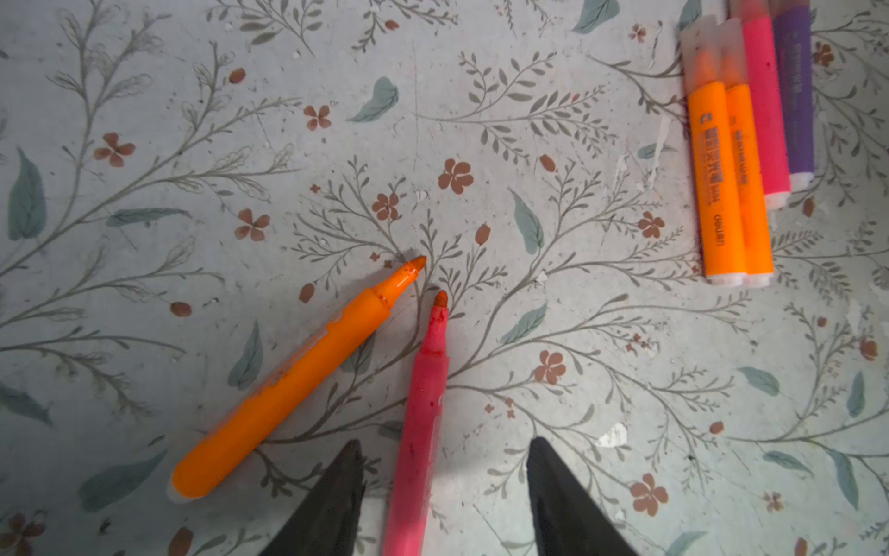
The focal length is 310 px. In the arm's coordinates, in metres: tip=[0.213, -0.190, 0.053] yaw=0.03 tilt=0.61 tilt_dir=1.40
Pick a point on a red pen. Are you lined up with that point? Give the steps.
Red pen: pixel (409, 502)
Going straight down, the gripper lands at: (431, 425)
Error right in the picture ~ -0.009 m
Error up in the picture ~ -0.026 m
Picture right, in the arm's axes = (cos(yaw), sin(yaw)) = (cos(0.03), sin(0.03)) = (1.000, 0.030)
Picture up, in the arm's axes = (-sin(yaw), cos(yaw)) = (-0.030, 1.000)
Move = error right * picture right + error up * picture up = -0.009 * (1.000, 0.030) + (-0.026) * (-0.030, 1.000) = (-0.008, -0.026) m
Target = tip + move = (0.213, -0.190) + (-0.008, -0.026) = (0.205, -0.216) m
Length of the move = sqrt((-0.008)**2 + (-0.026)**2) = 0.027 m
Lined up (within 0.02 m)? 0.027 >= 0.02, so no
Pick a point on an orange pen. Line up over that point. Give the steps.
Orange pen: pixel (202, 470)
Going straight down, the gripper lands at: (431, 425)
Error right in the picture ~ -0.082 m
Error up in the picture ~ -0.011 m
Picture right, in the arm's axes = (cos(yaw), sin(yaw)) = (cos(0.03), sin(0.03)) = (1.000, 0.030)
Picture up, in the arm's axes = (-sin(yaw), cos(yaw)) = (-0.030, 1.000)
Move = error right * picture right + error up * picture up = -0.082 * (1.000, 0.030) + (-0.011) * (-0.030, 1.000) = (-0.082, -0.013) m
Target = tip + move = (0.213, -0.190) + (-0.082, -0.013) = (0.131, -0.203) m
Length of the move = sqrt((-0.082)**2 + (-0.013)**2) = 0.083 m
Lined up before the move (within 0.02 m)? 0.083 >= 0.02, so no
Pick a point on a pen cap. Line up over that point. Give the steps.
Pen cap: pixel (702, 56)
Going straight down, the gripper lands at: (431, 425)
Error right in the picture ~ 0.144 m
Error up in the picture ~ 0.169 m
Picture right, in the arm's axes = (cos(yaw), sin(yaw)) = (cos(0.03), sin(0.03)) = (1.000, 0.030)
Picture up, in the arm's axes = (-sin(yaw), cos(yaw)) = (-0.030, 1.000)
Move = error right * picture right + error up * picture up = 0.144 * (1.000, 0.030) + 0.169 * (-0.030, 1.000) = (0.139, 0.173) m
Target = tip + move = (0.213, -0.190) + (0.139, 0.173) = (0.352, -0.017) m
Length of the move = sqrt(0.139**2 + 0.173**2) = 0.222 m
Lined up before the move (within 0.02 m)? 0.222 >= 0.02, so no
